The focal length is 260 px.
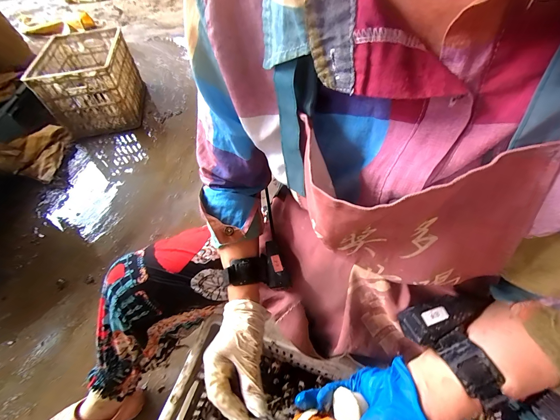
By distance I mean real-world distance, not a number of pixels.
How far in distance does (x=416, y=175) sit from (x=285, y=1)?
0.422 ft

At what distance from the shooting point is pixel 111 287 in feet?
1.427

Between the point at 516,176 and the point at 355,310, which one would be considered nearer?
the point at 516,176

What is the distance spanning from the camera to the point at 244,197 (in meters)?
0.370

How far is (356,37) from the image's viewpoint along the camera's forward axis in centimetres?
14.1

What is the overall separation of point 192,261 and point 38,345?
69.8 centimetres

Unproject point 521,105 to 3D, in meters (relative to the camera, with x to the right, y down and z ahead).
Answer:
(0.125, -0.054, 0.136)

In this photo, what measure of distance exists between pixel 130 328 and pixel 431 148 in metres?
0.526

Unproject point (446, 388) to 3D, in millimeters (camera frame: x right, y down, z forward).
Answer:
(154, 165, 242)

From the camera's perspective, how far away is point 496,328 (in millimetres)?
250

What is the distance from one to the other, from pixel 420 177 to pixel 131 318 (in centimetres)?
49.0

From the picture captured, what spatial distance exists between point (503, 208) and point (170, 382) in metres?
0.804

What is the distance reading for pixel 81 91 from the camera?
113.7 centimetres

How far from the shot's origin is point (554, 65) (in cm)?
12.2

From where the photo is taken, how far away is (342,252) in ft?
0.763

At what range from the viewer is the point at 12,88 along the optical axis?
1.285 m

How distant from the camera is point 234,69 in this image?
8.07 inches

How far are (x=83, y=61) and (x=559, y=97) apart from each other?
1761 millimetres

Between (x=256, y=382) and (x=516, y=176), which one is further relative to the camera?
(x=256, y=382)

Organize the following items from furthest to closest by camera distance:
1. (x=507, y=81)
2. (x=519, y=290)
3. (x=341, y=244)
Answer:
(x=519, y=290)
(x=341, y=244)
(x=507, y=81)

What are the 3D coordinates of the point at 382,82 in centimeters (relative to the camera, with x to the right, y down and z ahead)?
(5.7, -7.0, 14.4)

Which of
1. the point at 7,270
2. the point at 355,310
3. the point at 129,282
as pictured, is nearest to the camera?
the point at 355,310

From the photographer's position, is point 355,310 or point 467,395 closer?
point 467,395
